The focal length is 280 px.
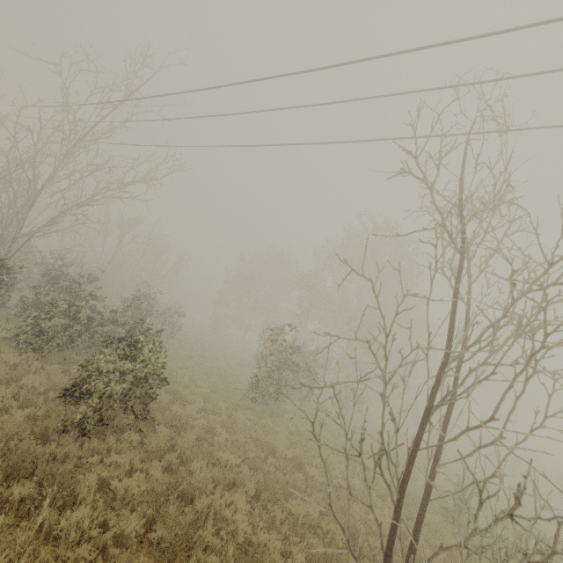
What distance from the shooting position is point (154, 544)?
4504mm

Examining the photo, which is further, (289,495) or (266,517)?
(289,495)

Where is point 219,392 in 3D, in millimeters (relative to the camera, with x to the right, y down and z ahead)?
(-2942, 5278, 13352)

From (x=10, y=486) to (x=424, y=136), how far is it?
493 inches

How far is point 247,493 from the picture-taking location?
6582mm

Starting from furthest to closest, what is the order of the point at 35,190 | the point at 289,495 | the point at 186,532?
1. the point at 35,190
2. the point at 289,495
3. the point at 186,532

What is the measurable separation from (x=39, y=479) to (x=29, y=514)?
0.66m

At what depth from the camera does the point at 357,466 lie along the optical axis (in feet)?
34.8

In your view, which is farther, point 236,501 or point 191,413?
point 191,413

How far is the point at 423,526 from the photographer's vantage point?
8.61 meters

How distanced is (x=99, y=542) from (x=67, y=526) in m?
0.62

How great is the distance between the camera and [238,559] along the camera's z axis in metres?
4.80

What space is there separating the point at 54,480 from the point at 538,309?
29.5 feet

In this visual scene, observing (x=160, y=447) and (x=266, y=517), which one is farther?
(x=160, y=447)

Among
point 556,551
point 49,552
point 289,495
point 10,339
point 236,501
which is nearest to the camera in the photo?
point 556,551

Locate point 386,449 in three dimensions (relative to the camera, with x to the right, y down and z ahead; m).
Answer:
(1.59, 2.55, 4.27)

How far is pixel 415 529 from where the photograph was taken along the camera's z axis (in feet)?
15.9

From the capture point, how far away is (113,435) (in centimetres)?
704

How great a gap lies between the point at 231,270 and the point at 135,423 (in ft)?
107

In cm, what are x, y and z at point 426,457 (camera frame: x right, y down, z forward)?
(795, 969, 1547)

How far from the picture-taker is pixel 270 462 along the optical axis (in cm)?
870

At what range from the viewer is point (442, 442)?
14.3 feet

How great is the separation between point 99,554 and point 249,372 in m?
15.9
